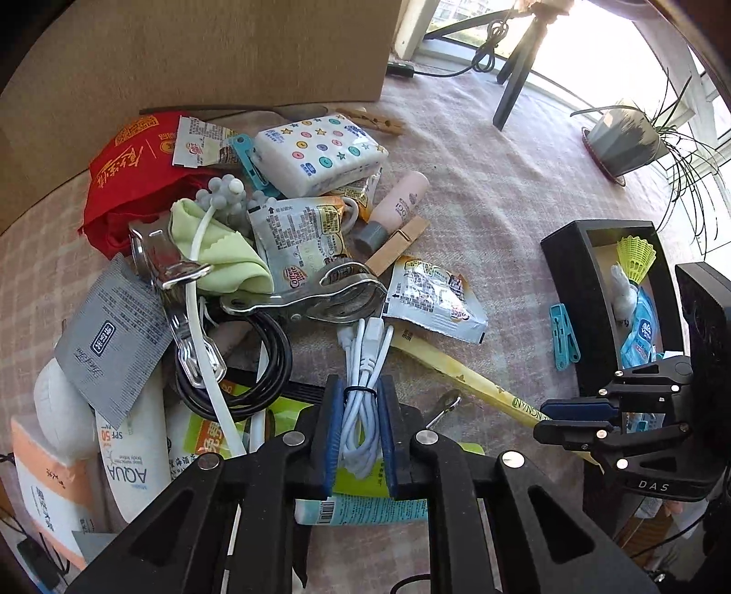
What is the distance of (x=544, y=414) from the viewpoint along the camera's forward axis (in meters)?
0.16

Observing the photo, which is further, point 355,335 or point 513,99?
point 513,99

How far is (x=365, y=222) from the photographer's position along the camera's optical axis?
177 millimetres

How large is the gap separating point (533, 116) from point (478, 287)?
33.4cm

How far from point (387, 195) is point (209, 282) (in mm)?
124

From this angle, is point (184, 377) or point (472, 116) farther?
point (472, 116)

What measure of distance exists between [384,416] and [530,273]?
183mm

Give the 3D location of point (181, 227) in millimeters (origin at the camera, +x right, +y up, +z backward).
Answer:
(-84, 39, -108)

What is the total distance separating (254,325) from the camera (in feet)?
0.42

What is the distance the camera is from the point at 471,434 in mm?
167

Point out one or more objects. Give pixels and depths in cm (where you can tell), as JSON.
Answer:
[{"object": "coiled white cable", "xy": [362, 366]}, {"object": "blue tissue pack", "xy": [641, 329]}, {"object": "white bottle", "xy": [623, 292]}, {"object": "yellow shuttlecock", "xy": [636, 256]}, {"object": "black tray", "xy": [573, 278], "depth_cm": 18.9}]

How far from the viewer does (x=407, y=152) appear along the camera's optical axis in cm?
20.7

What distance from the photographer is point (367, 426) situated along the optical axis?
10.5 cm

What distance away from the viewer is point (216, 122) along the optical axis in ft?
0.59

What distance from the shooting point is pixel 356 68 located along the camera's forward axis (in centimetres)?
17.6

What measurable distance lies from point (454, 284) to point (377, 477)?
117 mm

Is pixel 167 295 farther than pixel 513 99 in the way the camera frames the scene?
No

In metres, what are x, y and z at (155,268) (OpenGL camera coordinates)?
(-0.087, 0.017, -0.094)
